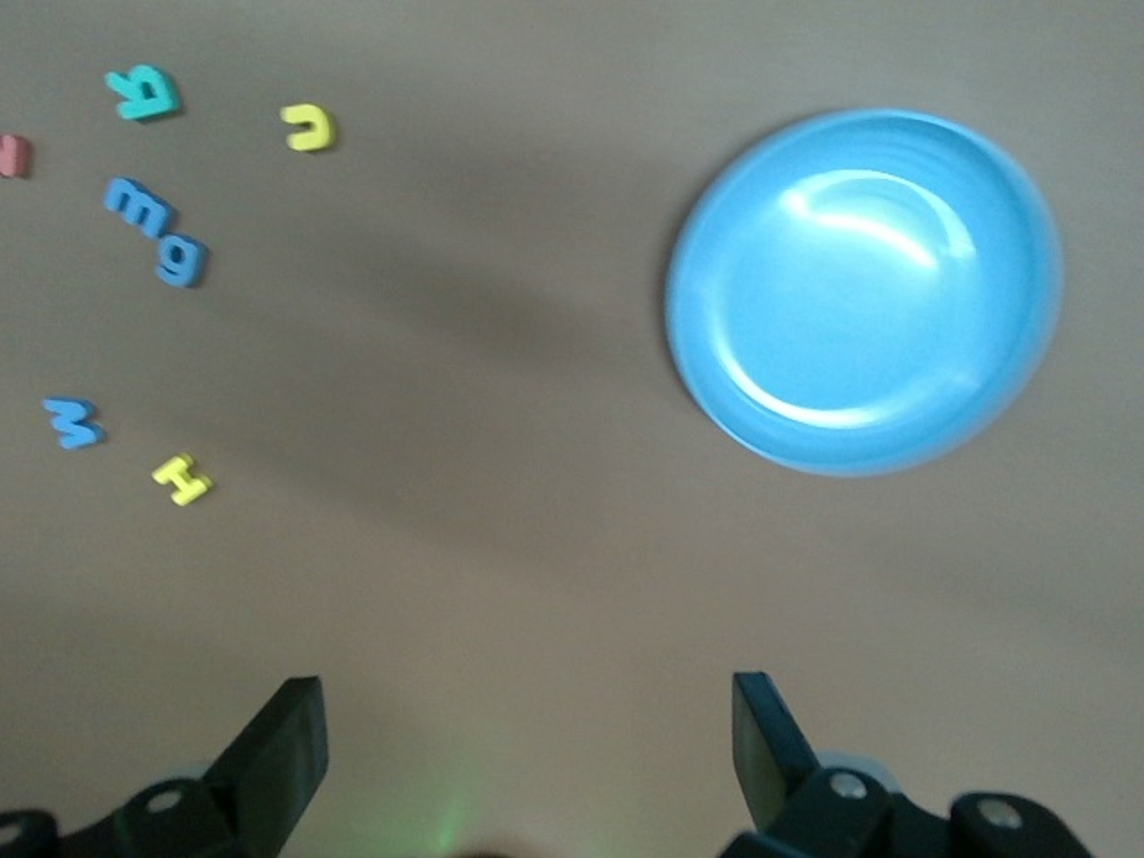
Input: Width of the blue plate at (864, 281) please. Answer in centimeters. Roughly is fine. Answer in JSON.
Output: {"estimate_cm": 20}
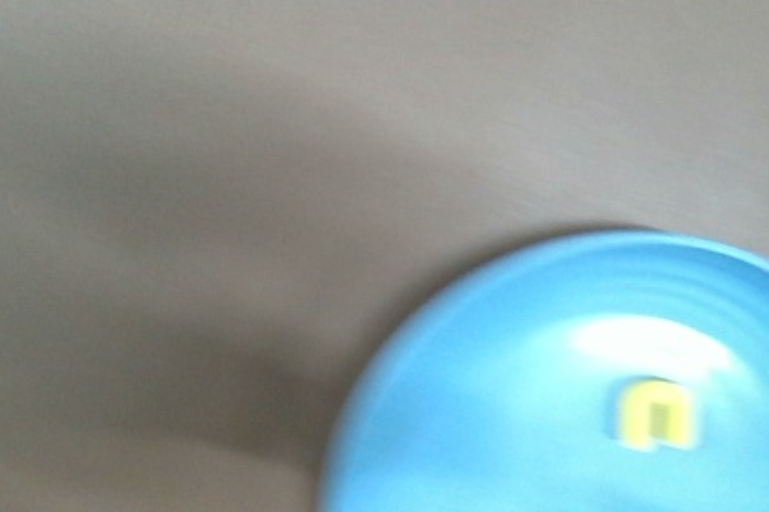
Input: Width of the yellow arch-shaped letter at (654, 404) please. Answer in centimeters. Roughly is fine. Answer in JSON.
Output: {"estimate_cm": 3}
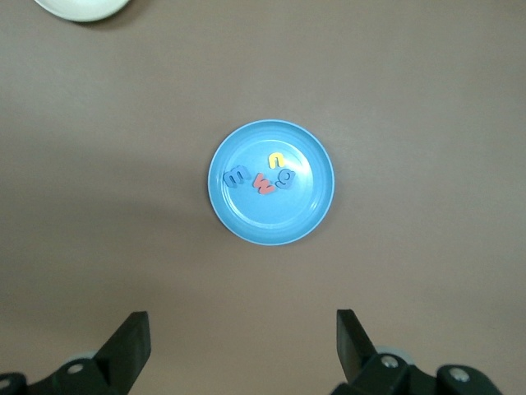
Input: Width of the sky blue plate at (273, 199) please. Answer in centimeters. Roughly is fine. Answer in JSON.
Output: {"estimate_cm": 20}
